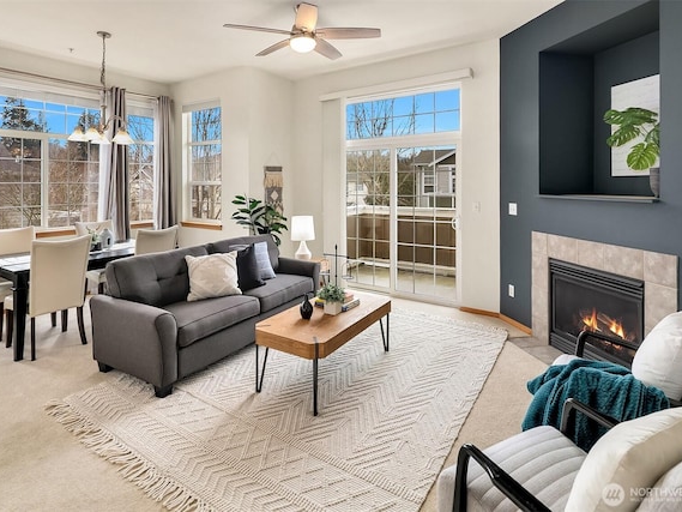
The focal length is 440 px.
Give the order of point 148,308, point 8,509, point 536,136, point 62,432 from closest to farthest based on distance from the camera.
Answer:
1. point 8,509
2. point 62,432
3. point 148,308
4. point 536,136

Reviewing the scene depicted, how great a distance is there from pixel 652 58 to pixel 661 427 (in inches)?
137

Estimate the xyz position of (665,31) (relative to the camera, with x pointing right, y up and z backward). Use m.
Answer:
(2.03, 1.40, -2.79)

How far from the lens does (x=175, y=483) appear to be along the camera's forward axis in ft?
6.59

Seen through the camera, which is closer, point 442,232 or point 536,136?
point 536,136

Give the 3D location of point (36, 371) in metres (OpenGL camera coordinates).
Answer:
(-2.30, -0.87, -3.23)

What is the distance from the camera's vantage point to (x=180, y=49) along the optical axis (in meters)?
4.76

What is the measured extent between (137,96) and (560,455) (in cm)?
631

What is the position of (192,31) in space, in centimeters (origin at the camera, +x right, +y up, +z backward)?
(-146, 219, -423)

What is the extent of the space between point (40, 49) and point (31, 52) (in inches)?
7.0

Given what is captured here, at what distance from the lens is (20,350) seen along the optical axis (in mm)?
3434

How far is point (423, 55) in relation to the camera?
499 centimetres

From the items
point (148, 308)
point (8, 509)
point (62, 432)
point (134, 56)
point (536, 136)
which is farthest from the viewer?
point (134, 56)

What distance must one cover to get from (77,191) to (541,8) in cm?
552

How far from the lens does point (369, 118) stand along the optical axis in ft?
18.3

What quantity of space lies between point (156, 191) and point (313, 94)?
262 centimetres

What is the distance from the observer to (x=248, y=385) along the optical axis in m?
3.02

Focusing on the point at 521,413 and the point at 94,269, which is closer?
the point at 521,413

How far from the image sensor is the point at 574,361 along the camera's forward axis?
211cm

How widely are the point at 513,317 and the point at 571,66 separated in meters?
2.42

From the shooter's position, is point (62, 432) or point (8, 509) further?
point (62, 432)

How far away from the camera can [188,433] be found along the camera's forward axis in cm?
243

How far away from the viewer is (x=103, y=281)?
447 centimetres
